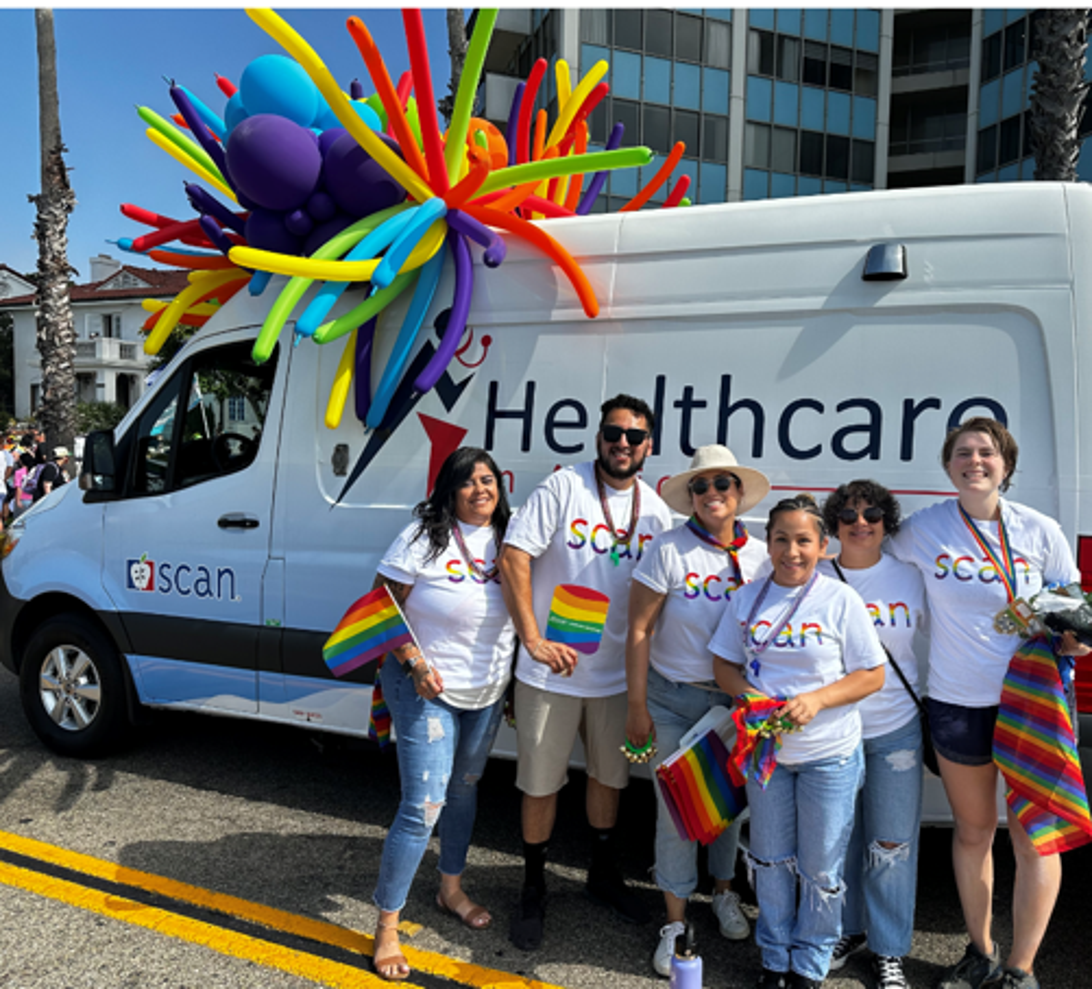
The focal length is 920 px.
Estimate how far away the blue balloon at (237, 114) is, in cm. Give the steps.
Endpoints: (236, 91), (227, 132)
Actual size ≈ 19.0 cm
Apparent size = √((236 - 227)² + (132 - 91)²) = 42 px
Depth = focal length · actual size / apparent size = 920 · 19.0 / 42 = 416.2 cm
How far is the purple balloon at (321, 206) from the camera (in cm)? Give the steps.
Endpoints: (311, 194), (331, 218)
Actual size ≈ 12.8 cm
Apparent size = √((331 - 311)² + (218 - 194)²) = 31 px
Depth = focal length · actual size / apparent size = 920 · 12.8 / 31 = 379.9 cm
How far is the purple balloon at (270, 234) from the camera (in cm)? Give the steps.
Endpoints: (245, 228), (302, 241)
Actual size ≈ 24.8 cm
Apparent size = √((302 - 245)² + (241 - 228)²) = 58 px
Depth = focal length · actual size / apparent size = 920 · 24.8 / 58 = 393.4 cm
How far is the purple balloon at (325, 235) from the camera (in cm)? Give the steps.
Endpoints: (302, 253), (350, 216)
Actual size ≈ 25.0 cm
Apparent size = √((350 - 302)² + (253 - 216)²) = 61 px
Depth = focal length · actual size / apparent size = 920 · 25.0 / 61 = 377.0 cm
